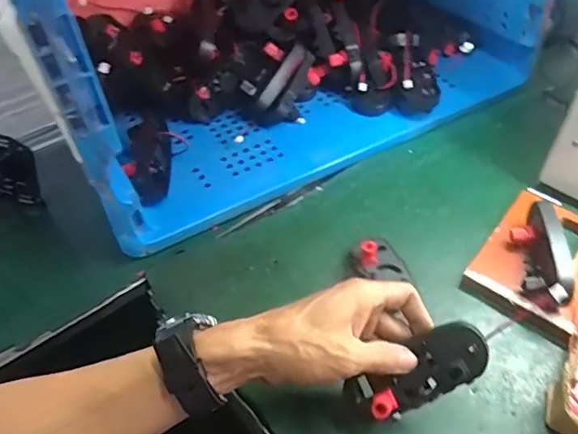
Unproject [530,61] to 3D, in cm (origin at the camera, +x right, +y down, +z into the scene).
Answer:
(32.7, -21.0, 70.5)

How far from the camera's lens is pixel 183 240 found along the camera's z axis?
0.579 m

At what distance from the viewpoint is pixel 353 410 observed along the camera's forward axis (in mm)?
446

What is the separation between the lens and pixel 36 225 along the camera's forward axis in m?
0.619

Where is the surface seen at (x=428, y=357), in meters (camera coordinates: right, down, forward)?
(0.108, 0.108, 0.398)

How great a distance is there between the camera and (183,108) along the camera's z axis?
0.688 meters

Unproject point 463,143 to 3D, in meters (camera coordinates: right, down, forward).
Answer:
(0.221, -0.093, 0.660)

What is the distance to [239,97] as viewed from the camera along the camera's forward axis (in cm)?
70.7

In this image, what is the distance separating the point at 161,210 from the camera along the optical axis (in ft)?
1.926

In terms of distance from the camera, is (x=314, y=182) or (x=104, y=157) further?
(x=314, y=182)

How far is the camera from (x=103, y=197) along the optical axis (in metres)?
0.507

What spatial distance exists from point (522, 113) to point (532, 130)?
33 millimetres

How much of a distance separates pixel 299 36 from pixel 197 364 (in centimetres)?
48.3

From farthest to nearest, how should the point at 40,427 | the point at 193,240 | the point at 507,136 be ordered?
1. the point at 507,136
2. the point at 193,240
3. the point at 40,427

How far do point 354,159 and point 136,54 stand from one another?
0.288 meters

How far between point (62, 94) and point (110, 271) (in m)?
0.198

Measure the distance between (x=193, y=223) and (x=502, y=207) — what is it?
1.122ft

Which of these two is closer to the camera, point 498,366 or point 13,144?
point 498,366

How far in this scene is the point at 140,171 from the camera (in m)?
0.580

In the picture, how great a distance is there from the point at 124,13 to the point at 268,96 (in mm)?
223

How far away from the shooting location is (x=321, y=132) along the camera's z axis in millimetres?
663

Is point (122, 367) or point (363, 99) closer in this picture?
point (122, 367)

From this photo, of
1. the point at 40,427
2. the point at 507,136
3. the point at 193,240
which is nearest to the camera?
the point at 40,427
